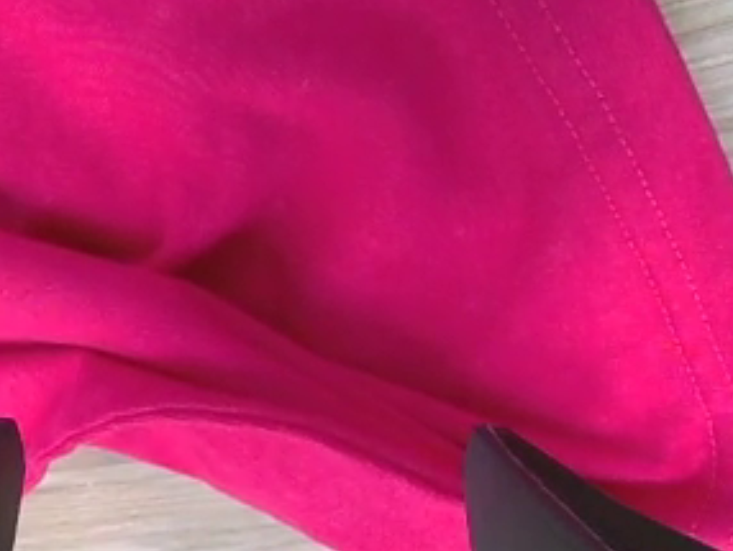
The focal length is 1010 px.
How far is point 129,231 from where the picture was taken? 7.9 in.
How far is point 713,65 from where the picture was taken? 6.9 in.
How far is point 108,88 from where the picture was taken? 7.5 in.
How far is point 606,398 from where the picture was taken? 7.9 in.
How far is point 598,372 from where the picture was taken? 7.9 in.
